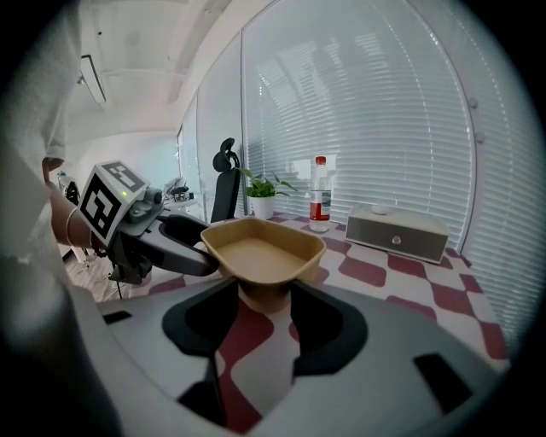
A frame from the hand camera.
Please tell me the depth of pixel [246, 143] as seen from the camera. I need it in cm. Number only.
77.7
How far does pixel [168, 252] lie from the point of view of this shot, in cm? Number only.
11.7
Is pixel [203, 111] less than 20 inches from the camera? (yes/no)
no
